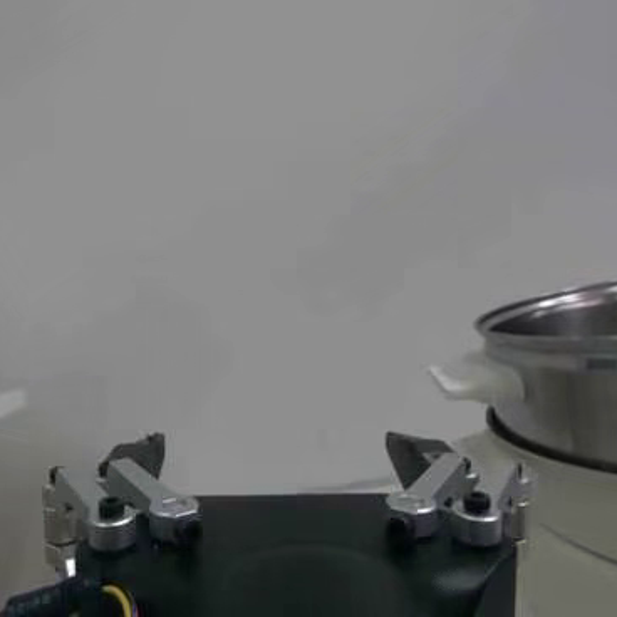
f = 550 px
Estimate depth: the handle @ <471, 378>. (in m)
0.346 meters
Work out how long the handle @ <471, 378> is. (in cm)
6.4 centimeters
